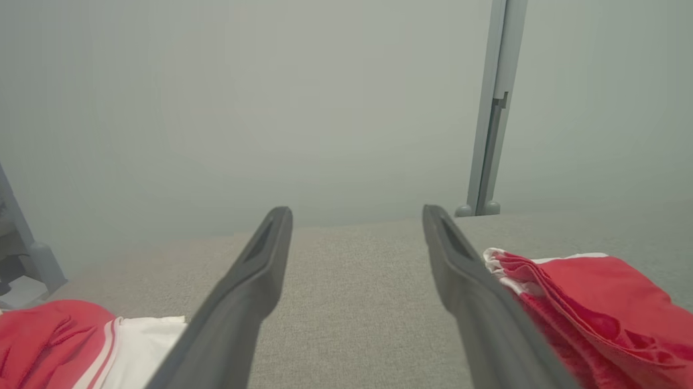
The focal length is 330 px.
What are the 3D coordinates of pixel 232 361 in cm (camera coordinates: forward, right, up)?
(6.2, -2.1, -3.1)

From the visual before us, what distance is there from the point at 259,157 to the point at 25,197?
48.2cm

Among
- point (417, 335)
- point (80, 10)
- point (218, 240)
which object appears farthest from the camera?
point (80, 10)

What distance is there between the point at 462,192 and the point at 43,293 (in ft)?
3.758

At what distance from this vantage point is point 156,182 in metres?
0.687

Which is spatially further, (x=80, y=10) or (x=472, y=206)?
(x=472, y=206)

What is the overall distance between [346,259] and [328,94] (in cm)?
37.8

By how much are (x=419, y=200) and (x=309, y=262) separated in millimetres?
435

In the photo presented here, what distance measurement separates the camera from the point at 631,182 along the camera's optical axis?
2.626ft

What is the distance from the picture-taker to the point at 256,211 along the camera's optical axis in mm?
737

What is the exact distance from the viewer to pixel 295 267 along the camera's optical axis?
1.271ft

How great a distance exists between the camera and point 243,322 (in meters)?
0.069

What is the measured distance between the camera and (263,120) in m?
0.659

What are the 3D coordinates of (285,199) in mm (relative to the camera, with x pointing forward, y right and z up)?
(728, -131, -12)

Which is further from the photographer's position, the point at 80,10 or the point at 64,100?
the point at 64,100

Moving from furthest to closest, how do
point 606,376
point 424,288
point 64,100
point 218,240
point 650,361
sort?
point 64,100 > point 218,240 > point 424,288 > point 606,376 > point 650,361

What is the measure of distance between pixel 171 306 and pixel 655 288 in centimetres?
45.5

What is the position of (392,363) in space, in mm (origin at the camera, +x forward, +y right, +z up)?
(257, 36, -133)

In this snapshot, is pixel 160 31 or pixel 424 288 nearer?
pixel 424 288

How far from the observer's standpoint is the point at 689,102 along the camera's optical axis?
71.7cm

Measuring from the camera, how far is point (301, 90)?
64.3 centimetres

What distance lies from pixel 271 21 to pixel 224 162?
28.8 centimetres

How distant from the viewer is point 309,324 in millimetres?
301
